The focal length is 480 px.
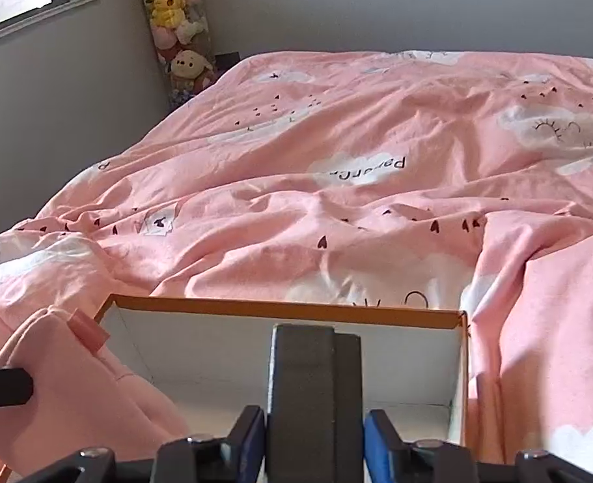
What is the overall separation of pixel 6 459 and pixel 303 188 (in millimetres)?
567

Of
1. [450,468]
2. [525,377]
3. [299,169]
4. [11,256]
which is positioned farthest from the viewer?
[299,169]

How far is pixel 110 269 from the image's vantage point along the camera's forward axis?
0.604 m

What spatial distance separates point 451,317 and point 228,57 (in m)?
2.228

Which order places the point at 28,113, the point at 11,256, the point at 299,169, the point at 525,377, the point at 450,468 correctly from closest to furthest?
1. the point at 450,468
2. the point at 525,377
3. the point at 11,256
4. the point at 299,169
5. the point at 28,113

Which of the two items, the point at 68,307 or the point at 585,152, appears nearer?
the point at 68,307

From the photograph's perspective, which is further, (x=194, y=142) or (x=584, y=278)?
(x=194, y=142)

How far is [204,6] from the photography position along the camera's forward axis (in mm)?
2162

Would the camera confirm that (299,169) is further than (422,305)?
Yes

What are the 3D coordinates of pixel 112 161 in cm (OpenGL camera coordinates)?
(-35.2, 15.9, -88.4)

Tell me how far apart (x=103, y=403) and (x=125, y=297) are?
0.192 m

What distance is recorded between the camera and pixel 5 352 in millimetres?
215

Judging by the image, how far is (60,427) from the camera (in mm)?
213

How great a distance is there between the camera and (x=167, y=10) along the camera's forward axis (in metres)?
2.013

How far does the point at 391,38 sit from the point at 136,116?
118.3 centimetres

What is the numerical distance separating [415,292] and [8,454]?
38.6 cm

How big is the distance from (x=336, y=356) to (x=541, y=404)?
211 mm

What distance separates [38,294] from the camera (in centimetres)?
48.8

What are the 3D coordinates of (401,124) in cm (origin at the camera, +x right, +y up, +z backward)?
(16.9, 19.3, -77.1)

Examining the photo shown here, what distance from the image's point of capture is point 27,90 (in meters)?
1.557

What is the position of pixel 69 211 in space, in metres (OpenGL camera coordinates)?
(-0.395, 0.061, -0.787)

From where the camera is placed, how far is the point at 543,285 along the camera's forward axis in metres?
0.364

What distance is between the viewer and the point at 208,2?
2140mm
